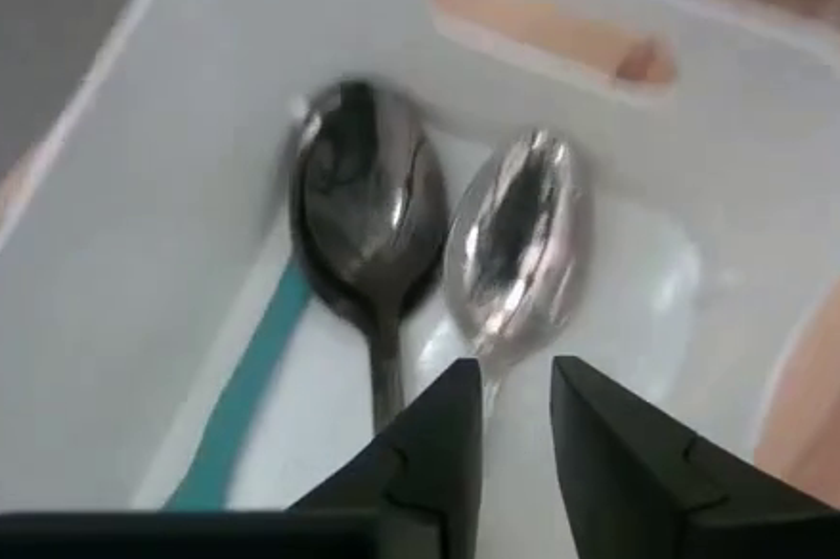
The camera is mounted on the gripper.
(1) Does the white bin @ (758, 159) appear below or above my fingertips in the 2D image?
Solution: The white bin @ (758, 159) appears above the fingertips in the 2D image.
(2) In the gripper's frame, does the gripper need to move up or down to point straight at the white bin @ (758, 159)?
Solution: For pointing at the white bin @ (758, 159), the required vertical shift in the end effector's frame is up.
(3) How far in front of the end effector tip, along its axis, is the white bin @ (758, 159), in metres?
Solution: In the gripper's forward direction, the gap from the tips to the white bin @ (758, 159) measures 0.039 metres.
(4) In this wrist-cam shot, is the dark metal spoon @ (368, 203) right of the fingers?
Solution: No.
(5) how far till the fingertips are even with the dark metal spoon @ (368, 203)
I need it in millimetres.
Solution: Only counting the approach direction, the dark metal spoon @ (368, 203) is forward of the fingertip plane by 68 millimetres.
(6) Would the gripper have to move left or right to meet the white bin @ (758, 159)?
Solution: The white bin @ (758, 159) is positioned to the gripper's right.
